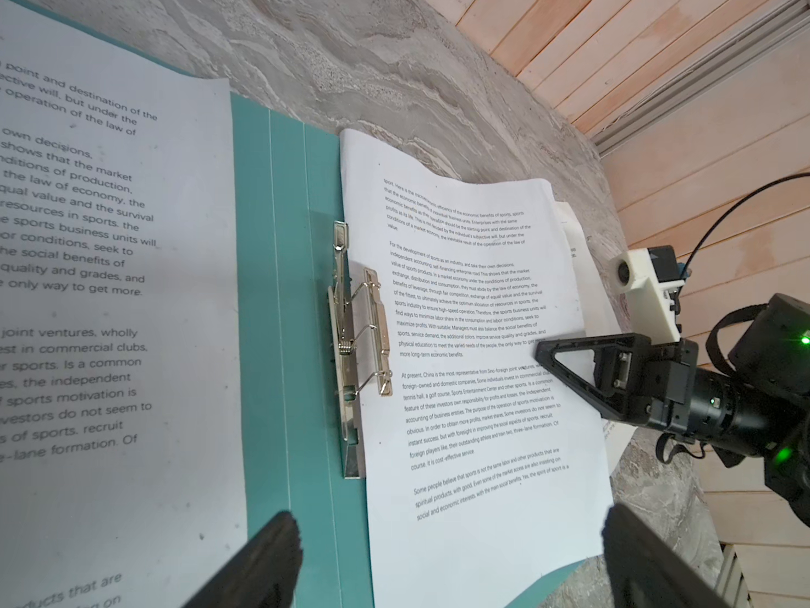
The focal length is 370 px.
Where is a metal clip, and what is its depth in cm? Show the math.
Position in the image: (353, 453)
Endpoints: (333, 351), (389, 346)
Size in pixels = √((389 − 333)² + (351 − 346)²) = 56 px
Physical size ≈ 3.0 cm
Depth = focal length × physical size / size in pixels = 370 × 3.0 / 56 = 19.8 cm
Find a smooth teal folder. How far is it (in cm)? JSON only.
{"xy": [287, 155], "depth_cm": 22.1}
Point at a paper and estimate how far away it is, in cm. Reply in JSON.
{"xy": [89, 483], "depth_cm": 12.8}
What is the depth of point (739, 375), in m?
0.297
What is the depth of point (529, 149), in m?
0.490
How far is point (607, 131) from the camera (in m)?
0.746
